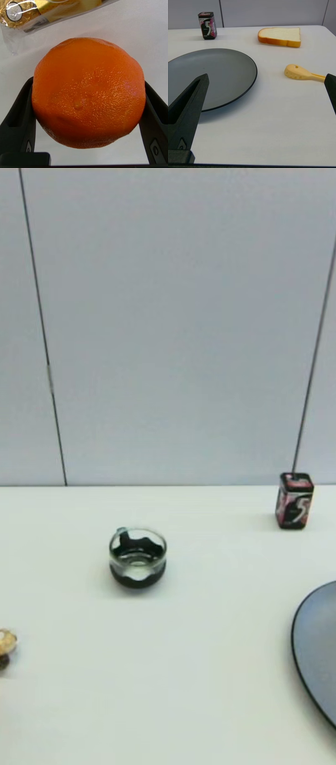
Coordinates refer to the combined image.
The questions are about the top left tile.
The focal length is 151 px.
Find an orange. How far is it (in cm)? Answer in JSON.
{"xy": [88, 93], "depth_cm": 7.1}
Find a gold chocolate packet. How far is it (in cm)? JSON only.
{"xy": [35, 11], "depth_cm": 9.6}
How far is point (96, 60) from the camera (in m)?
0.076
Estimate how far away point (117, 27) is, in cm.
13.1
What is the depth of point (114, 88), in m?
0.072
